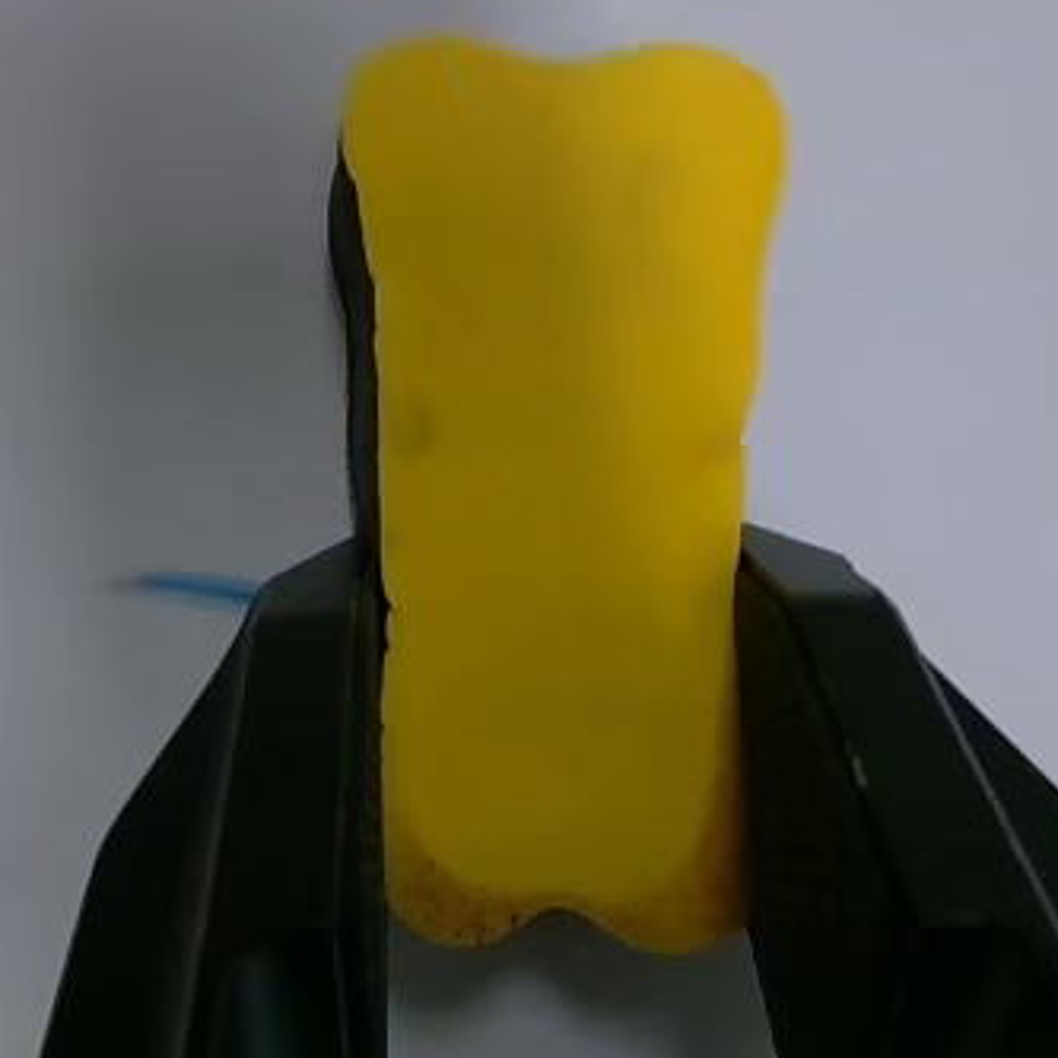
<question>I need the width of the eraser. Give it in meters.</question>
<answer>0.028 meters</answer>
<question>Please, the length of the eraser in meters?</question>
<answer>0.061 meters</answer>
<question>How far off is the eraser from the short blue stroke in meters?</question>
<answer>0.037 meters</answer>
